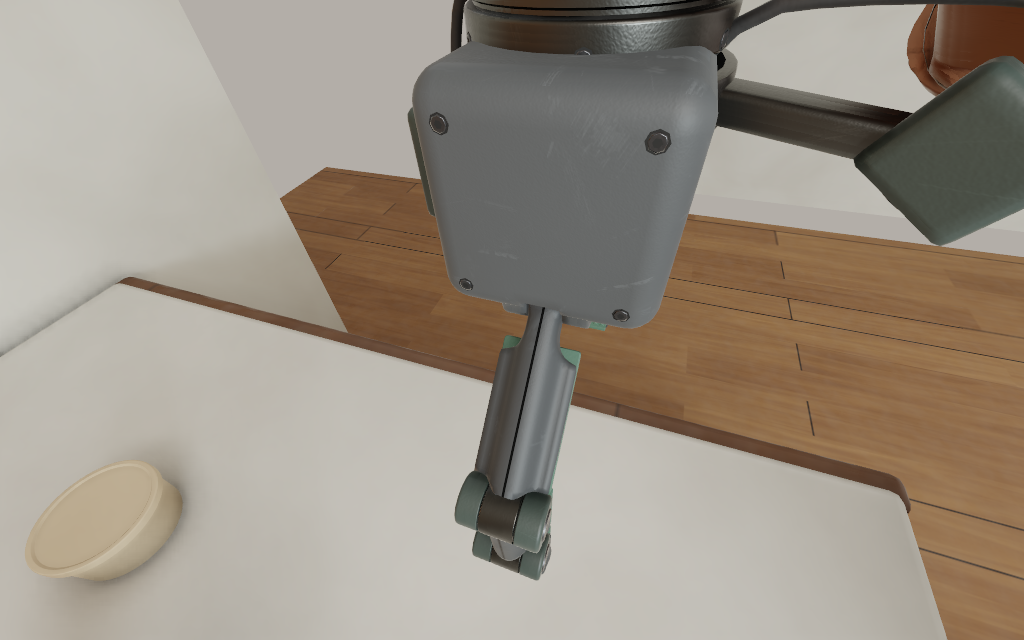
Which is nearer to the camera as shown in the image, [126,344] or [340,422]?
[340,422]

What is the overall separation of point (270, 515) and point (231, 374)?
0.255 meters

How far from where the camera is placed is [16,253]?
2.161 feet

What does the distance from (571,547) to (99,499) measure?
50.9 cm

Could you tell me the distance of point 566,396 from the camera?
0.114m

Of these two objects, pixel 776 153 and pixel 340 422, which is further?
pixel 776 153

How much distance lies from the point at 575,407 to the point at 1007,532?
4.807 ft

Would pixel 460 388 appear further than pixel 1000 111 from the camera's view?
Yes

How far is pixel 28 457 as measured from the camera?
52.0 centimetres

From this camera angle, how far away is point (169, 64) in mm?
803

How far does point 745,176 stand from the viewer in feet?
7.441

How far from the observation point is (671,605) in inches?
14.91

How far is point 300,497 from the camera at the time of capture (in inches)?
18.39

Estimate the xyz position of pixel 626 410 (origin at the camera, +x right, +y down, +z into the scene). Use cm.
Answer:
(15.5, 12.3, 53.4)

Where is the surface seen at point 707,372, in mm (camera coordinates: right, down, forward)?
(745, 200, 1498)

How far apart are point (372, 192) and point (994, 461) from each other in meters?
3.092

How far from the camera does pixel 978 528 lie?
1093mm

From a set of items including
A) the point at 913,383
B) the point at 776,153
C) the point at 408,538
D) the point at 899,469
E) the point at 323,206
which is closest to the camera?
the point at 408,538

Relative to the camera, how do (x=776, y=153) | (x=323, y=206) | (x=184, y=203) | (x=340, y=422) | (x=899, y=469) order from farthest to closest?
(x=323, y=206)
(x=776, y=153)
(x=899, y=469)
(x=184, y=203)
(x=340, y=422)

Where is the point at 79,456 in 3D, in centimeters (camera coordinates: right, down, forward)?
(-56.9, 18.0, 51.8)

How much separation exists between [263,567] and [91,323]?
61.5 centimetres

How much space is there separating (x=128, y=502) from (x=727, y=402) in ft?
5.048

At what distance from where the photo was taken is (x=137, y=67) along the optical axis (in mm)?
756
